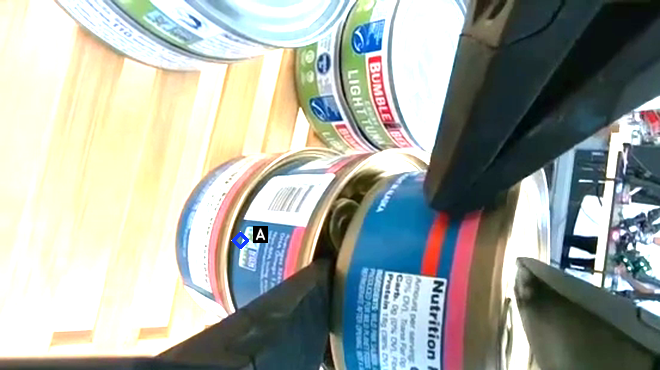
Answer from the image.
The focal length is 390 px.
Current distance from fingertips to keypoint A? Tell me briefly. Measured at the fingertips, my distance to keypoint A is 62 millimetres.
